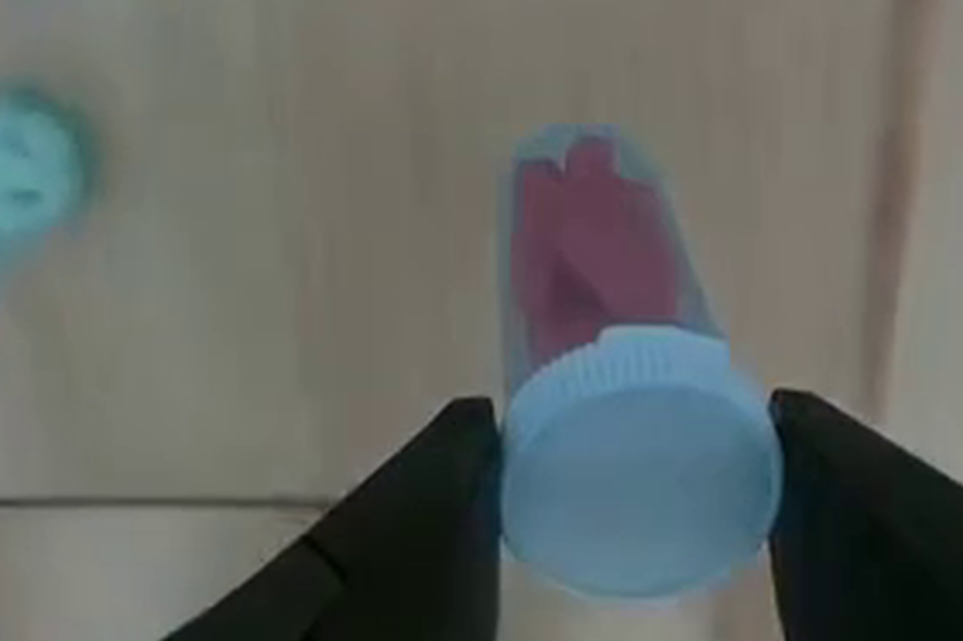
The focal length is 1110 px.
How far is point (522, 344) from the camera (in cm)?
11.5
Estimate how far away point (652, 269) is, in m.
0.121
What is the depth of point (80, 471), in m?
0.196
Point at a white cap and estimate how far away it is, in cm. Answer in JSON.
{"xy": [642, 467], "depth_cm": 9.9}
